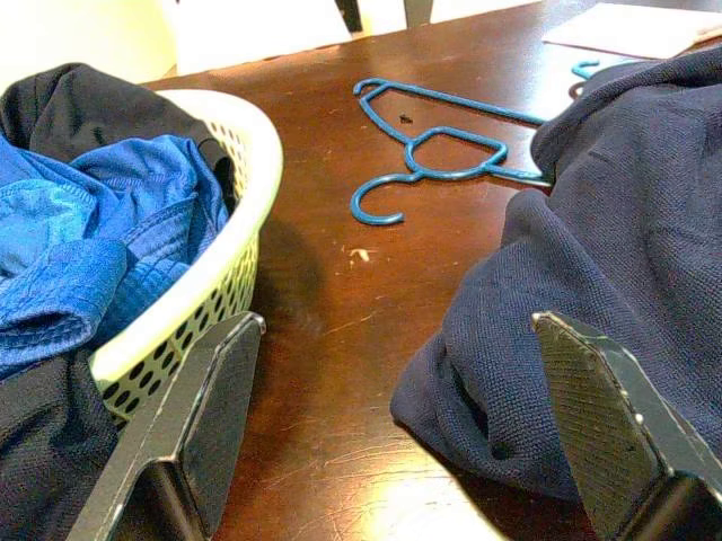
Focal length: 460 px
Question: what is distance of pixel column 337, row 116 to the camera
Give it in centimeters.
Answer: around 47.8 cm

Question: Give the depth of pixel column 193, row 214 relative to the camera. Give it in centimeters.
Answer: around 27.3 cm

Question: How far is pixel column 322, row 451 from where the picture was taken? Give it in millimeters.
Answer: around 224 mm

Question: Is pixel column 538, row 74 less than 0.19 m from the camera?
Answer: no

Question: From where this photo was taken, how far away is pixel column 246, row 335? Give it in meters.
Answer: around 0.097 m

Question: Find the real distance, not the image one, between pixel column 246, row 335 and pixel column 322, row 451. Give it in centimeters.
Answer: around 14.7 cm

